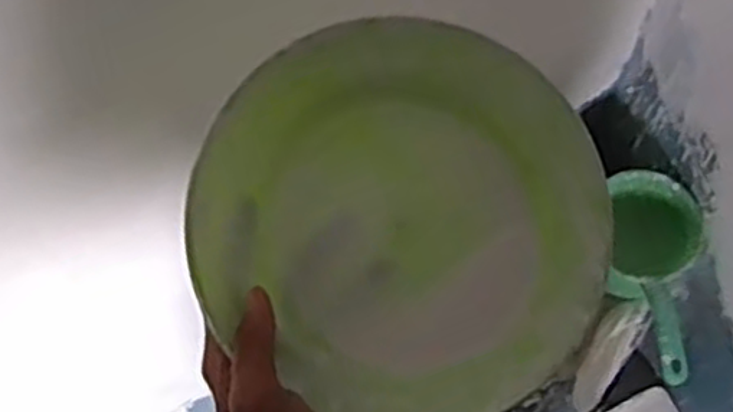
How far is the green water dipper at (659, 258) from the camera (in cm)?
113.1
